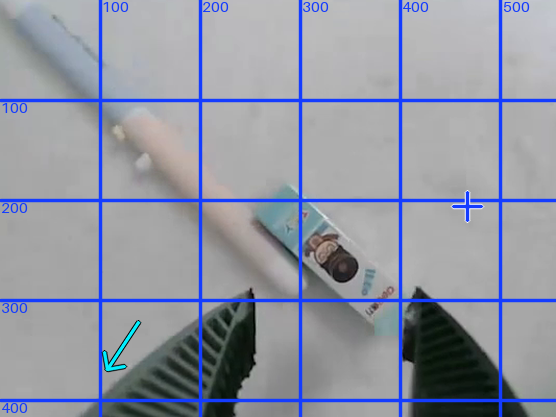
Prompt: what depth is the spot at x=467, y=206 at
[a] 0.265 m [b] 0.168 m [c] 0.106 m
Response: b

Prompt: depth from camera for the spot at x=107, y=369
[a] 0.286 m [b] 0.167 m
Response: b

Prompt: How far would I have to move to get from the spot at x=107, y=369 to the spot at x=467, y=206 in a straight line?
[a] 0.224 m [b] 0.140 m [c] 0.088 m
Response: b

